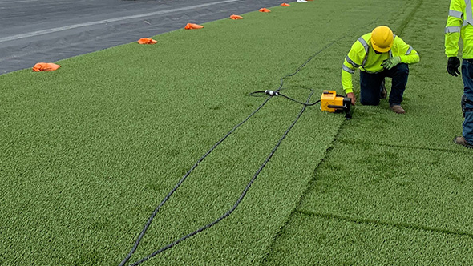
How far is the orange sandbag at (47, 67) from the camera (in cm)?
768.8
